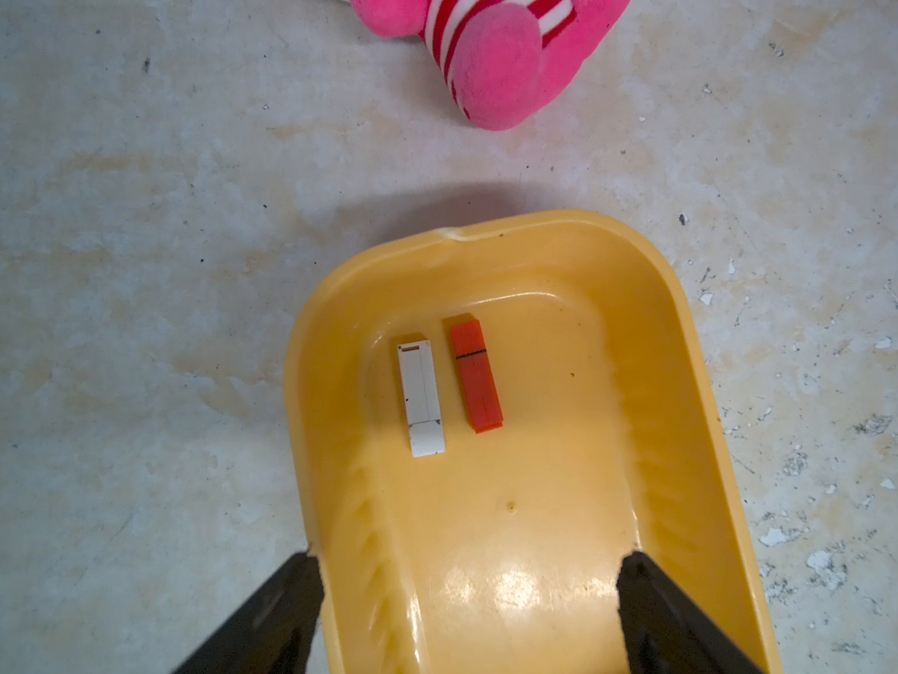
hand lateral shift for the white stick located at <421, 399> (inches; count right as positive): -1.2
TCP to the orange stick located at <477, 377> along tool axis (inches): 4.5
gripper advance to level with the white stick located at <421, 399> (inches): 4.2
